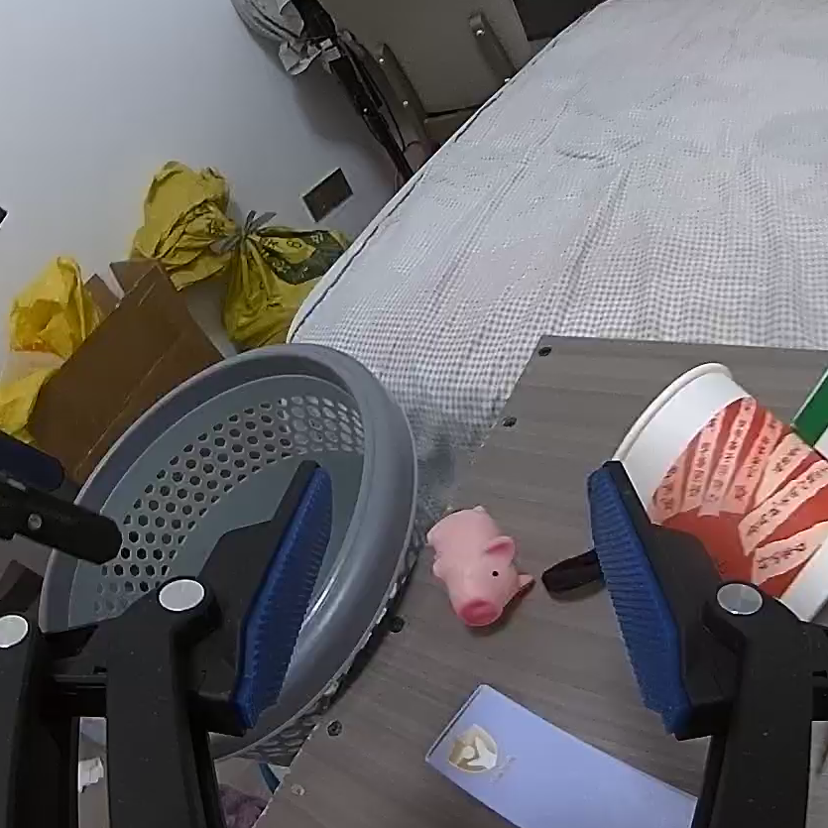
(1) To pick up the pink pig at pixel (478, 561), how wide is it across? A rough figure will do.
Solution: Just about 3 cm.
(2) closest to cam between the paper cup at pixel (746, 497) and the pink pig at pixel (478, 561)?
Solution: It's the paper cup.
